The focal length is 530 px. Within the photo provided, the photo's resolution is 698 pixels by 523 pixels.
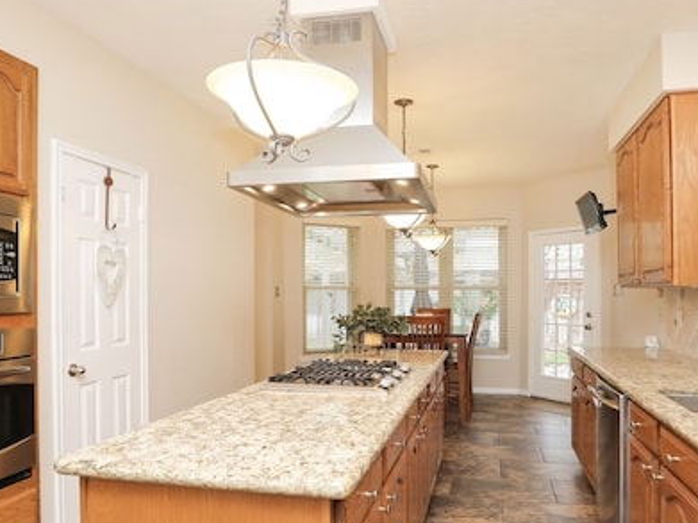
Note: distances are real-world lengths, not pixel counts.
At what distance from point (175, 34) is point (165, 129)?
0.81m

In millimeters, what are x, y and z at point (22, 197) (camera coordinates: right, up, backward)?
(-1471, 284, -2447)

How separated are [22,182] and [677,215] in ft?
10.4

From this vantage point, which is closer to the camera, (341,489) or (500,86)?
(341,489)

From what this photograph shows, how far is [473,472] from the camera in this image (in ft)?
12.3

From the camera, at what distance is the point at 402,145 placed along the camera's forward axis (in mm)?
4646

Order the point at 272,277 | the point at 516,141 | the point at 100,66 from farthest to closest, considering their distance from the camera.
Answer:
the point at 272,277, the point at 516,141, the point at 100,66

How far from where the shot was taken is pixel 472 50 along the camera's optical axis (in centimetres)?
302

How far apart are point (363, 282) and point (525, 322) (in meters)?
2.15

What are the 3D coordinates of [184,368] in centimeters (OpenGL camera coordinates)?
(-115, -76, -371)

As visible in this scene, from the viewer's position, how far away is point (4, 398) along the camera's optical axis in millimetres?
2303

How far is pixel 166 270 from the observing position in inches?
139

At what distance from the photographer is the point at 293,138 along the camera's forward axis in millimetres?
1655

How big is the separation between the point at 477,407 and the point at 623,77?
3.84 meters

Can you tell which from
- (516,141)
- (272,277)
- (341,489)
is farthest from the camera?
(272,277)

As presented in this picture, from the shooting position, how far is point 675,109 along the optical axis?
274 centimetres

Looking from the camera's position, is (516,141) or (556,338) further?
(556,338)

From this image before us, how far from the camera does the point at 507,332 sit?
6.82m

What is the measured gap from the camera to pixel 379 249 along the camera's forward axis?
713 centimetres

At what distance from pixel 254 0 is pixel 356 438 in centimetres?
207

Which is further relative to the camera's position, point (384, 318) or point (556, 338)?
point (556, 338)

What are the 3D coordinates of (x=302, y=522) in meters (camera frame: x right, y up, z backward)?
(-0.11, -0.59, -1.18)

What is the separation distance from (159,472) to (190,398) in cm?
264
